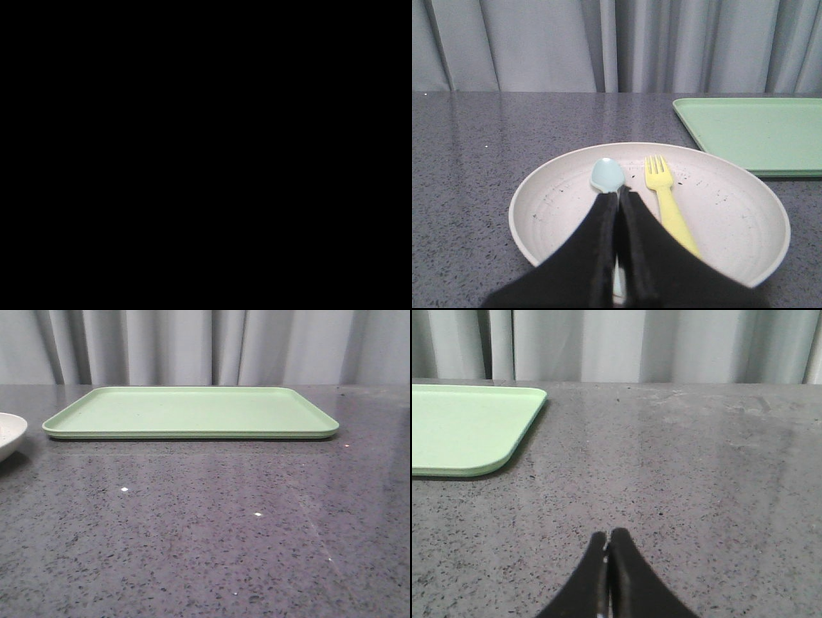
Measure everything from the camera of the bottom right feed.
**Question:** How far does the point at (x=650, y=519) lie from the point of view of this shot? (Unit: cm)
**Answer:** 26.7 centimeters

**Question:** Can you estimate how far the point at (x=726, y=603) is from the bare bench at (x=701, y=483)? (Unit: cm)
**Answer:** 13.2 centimeters

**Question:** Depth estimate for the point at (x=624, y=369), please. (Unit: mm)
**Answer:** 637 millimeters

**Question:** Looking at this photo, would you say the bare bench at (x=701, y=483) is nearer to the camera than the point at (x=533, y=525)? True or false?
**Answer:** false

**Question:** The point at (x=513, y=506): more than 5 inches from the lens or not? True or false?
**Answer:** true

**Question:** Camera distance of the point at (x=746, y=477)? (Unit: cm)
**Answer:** 33.0 centimeters

